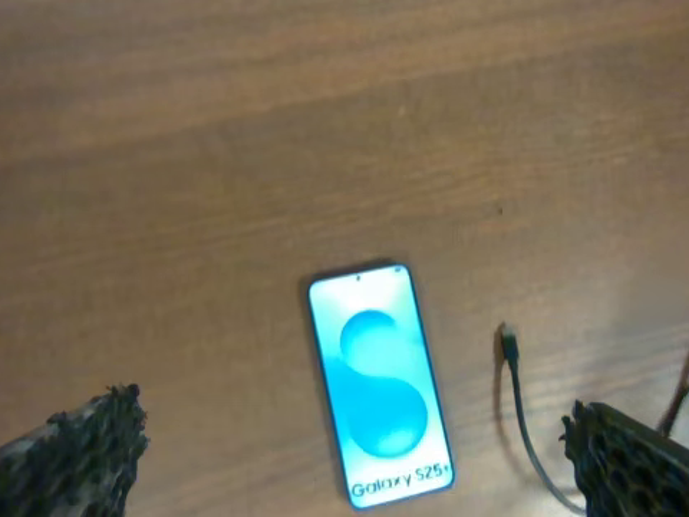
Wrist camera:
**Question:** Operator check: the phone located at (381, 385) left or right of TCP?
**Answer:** Right, no doubt.

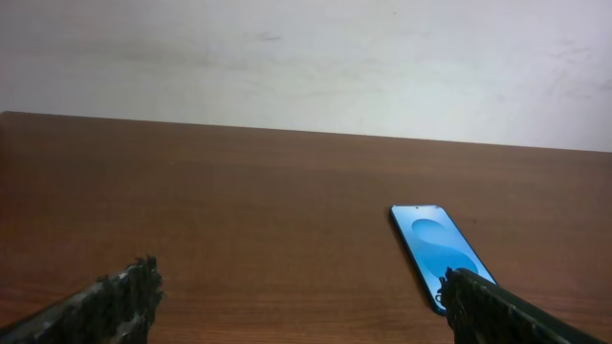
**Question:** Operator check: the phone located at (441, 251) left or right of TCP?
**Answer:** Right, no doubt.

